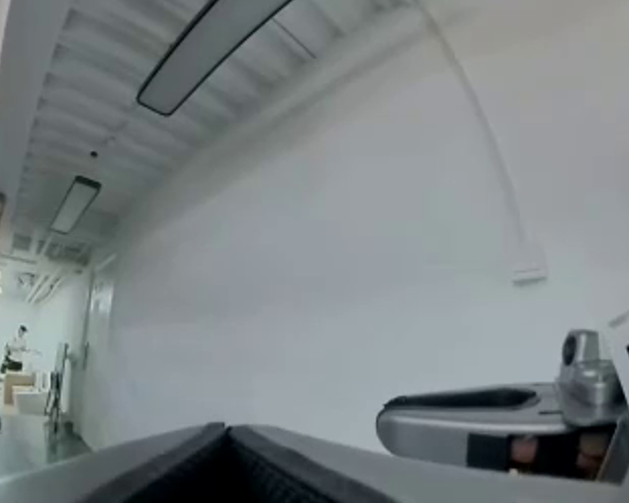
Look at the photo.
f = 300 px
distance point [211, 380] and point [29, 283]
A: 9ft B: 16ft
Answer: B
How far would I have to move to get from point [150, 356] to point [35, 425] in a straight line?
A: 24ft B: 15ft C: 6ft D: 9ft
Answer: D
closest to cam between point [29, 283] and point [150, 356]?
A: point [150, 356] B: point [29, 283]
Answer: A
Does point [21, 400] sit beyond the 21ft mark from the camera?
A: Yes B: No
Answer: B
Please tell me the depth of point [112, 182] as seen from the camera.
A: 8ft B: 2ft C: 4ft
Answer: A
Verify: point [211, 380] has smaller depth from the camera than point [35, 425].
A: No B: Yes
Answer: B
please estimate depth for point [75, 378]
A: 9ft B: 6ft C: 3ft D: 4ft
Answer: A
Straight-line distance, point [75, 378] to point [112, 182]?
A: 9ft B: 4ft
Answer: A
